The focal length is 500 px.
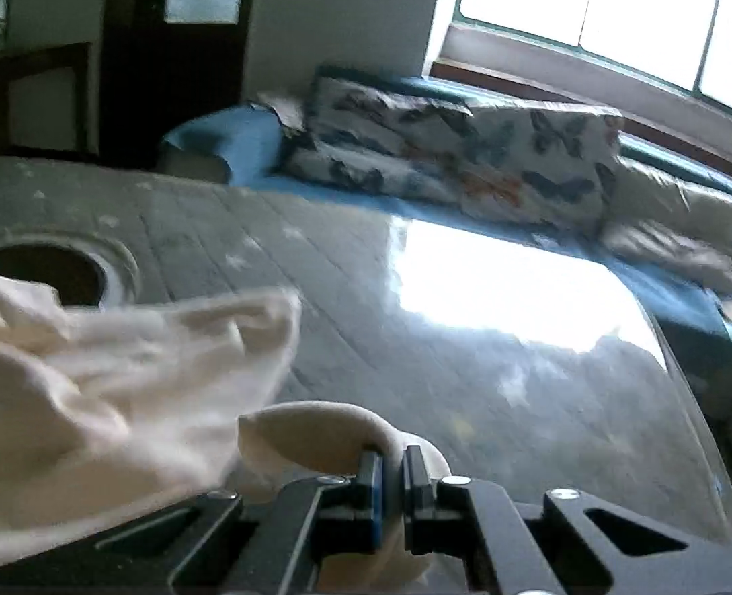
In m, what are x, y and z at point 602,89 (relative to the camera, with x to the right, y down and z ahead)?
(1.148, -1.056, 2.127)

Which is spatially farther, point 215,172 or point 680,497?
point 215,172

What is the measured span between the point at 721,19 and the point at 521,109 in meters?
1.593

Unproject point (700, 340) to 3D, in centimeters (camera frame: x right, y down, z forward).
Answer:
(94.1, 10.4, 118.0)

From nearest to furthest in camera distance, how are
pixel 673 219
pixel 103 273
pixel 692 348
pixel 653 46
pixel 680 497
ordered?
pixel 680 497
pixel 103 273
pixel 692 348
pixel 673 219
pixel 653 46

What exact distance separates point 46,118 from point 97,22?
0.606m

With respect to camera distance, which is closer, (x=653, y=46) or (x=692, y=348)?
(x=692, y=348)

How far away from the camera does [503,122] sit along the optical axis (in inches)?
63.81

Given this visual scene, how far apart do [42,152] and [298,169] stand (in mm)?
1756

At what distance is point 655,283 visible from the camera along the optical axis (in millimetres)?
1353

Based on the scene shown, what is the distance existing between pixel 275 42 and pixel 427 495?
2144 millimetres

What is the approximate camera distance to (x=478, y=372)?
0.348m

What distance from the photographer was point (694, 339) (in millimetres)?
1184

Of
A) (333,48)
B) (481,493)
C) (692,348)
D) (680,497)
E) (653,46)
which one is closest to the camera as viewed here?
(481,493)

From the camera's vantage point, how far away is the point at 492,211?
1.613 m

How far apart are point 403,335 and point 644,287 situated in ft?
4.065

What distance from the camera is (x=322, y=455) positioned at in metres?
0.140

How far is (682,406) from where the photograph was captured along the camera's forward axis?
0.341 m

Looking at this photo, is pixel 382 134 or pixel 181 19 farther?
pixel 181 19

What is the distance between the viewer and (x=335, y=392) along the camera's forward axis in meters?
0.311

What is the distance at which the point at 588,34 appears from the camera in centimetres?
213.9

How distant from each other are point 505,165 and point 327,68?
81.6cm

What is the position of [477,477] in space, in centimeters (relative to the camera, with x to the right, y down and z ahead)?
(6.2, 10.0, 26.3)
